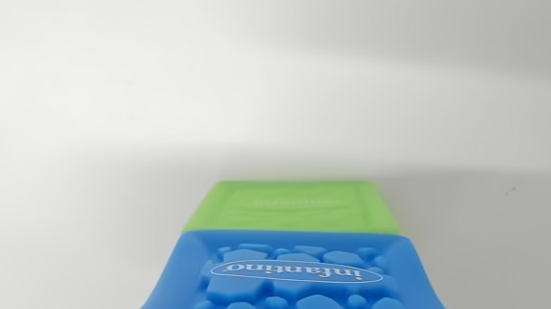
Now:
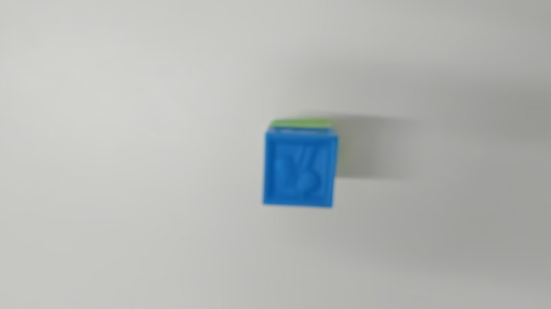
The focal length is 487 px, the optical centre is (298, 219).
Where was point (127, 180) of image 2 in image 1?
out of view
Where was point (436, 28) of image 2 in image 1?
out of view
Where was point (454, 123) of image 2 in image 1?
out of view
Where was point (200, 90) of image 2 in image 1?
[15, 103]
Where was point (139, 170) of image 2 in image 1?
out of view
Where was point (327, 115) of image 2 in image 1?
[368, 164]
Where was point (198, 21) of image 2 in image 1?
out of view
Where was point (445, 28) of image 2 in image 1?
out of view
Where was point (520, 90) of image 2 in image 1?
out of view
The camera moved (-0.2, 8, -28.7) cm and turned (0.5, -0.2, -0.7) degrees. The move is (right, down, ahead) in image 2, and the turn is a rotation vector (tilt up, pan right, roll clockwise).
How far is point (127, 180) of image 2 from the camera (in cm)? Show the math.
Match in image 1: out of view, so can't triangulate
Depth by eye ≈ 47.5 cm
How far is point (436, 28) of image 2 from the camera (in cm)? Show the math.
Match in image 1: out of view, so can't triangulate
Depth by eye ≈ 43.4 cm
